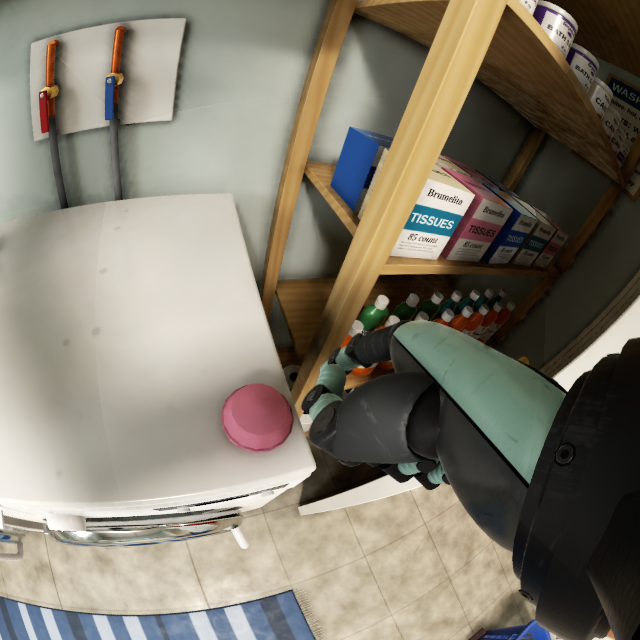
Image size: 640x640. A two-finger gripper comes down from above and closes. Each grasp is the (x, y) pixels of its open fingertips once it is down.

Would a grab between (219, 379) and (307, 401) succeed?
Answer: No

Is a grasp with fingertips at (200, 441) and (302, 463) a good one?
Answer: No

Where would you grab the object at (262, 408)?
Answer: [[209, 410], [303, 432]]

